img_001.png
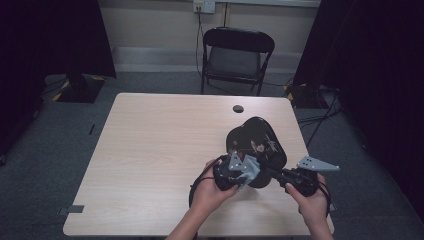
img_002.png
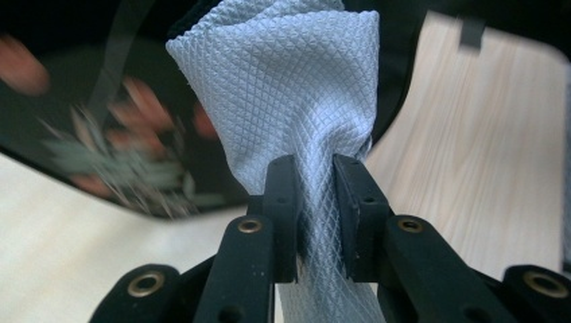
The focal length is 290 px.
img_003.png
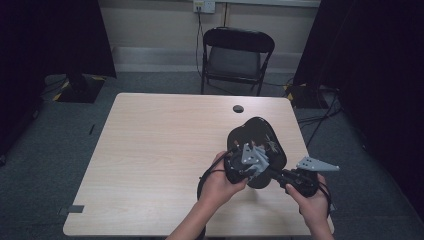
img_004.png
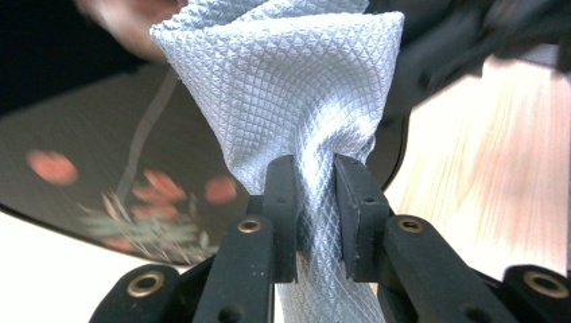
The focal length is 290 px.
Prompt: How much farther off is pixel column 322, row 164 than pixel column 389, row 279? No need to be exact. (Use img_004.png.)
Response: 0.02 m

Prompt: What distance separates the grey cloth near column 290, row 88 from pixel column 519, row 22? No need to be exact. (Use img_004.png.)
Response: 0.08 m

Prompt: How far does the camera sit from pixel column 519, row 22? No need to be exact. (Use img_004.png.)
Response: 0.09 m

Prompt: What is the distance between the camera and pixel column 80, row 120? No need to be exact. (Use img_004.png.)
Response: 0.11 m

